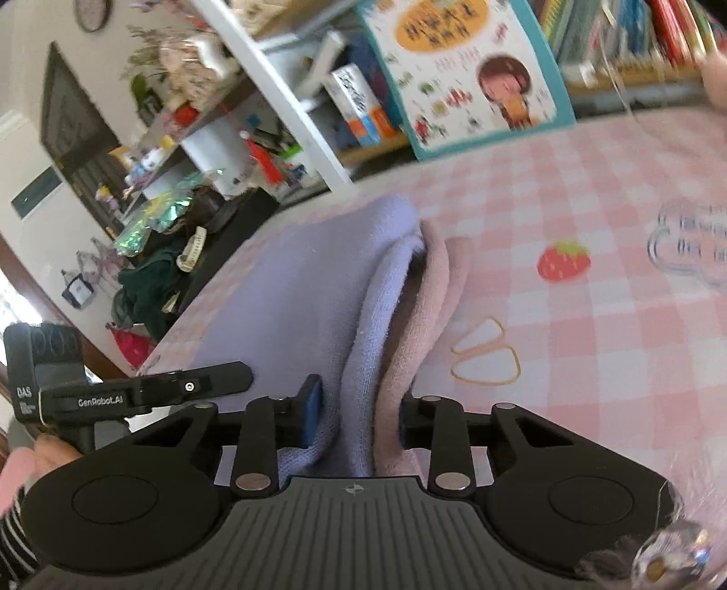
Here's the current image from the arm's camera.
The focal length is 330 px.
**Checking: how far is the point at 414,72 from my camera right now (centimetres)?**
39.6 centimetres

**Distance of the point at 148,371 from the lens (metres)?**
0.456 metres

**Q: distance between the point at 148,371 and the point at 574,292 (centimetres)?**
54.4 centimetres

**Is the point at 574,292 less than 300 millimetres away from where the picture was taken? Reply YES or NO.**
YES

